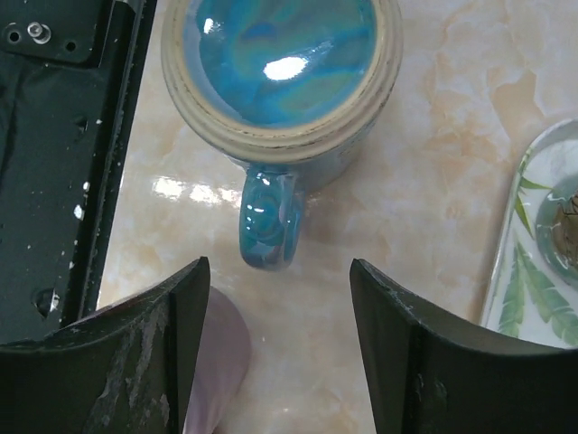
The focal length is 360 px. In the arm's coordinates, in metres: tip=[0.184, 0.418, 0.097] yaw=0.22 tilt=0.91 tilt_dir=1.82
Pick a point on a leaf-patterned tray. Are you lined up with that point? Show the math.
Leaf-patterned tray: at (530, 305)
Going straight down, the gripper lands at: (280, 268)
Error right in the picture ≈ 0.149 m
Error up in the picture ≈ -0.028 m
Picture right, in the arm's axes = (cos(yaw), sin(yaw)) = (cos(0.22), sin(0.22)) = (0.976, 0.218)
Picture up, in the arm's axes = (-sin(yaw), cos(yaw)) = (-0.218, 0.976)
Move = error right * picture right + error up * picture up = 0.149 * (0.976, 0.218) + (-0.028) * (-0.218, 0.976) = (0.152, 0.005) m
Target = tip + move = (0.184, 0.418) + (0.152, 0.005) = (0.336, 0.423) m
Length of the move = sqrt(0.152^2 + 0.005^2) = 0.152 m
Lined up (within 0.02 m)? 0.152 >= 0.02, so no
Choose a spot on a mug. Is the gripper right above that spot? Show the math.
Mug: at (282, 83)
Going straight down, the gripper lands at: (280, 268)
Error right in the picture ≈ 0.002 m
Error up in the picture ≈ 0.063 m
Picture right, in the arm's axes = (cos(yaw), sin(yaw)) = (cos(0.22), sin(0.22)) = (0.976, 0.218)
Picture up, in the arm's axes = (-sin(yaw), cos(yaw)) = (-0.218, 0.976)
Move = error right * picture right + error up * picture up = 0.002 * (0.976, 0.218) + 0.063 * (-0.218, 0.976) = (-0.012, 0.062) m
Target = tip + move = (0.184, 0.418) + (-0.012, 0.062) = (0.172, 0.480) m
Length of the move = sqrt((-0.012)^2 + 0.062^2) = 0.063 m
Lined up (within 0.02 m)? 0.063 >= 0.02, so no
